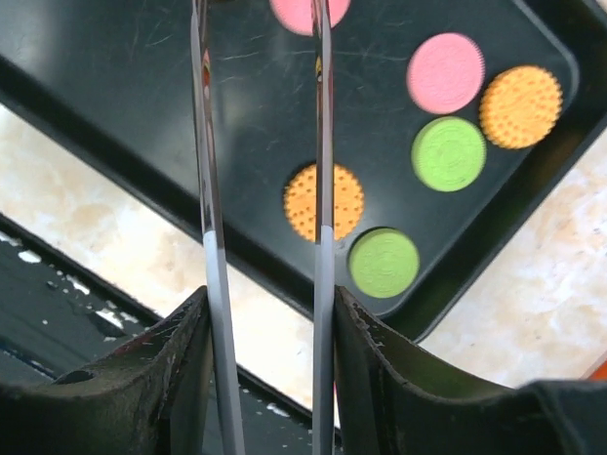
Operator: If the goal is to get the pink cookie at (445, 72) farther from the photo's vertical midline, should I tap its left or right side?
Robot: left
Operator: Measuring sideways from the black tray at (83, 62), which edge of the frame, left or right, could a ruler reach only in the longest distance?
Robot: right
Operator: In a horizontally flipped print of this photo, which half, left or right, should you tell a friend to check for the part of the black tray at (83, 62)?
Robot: right
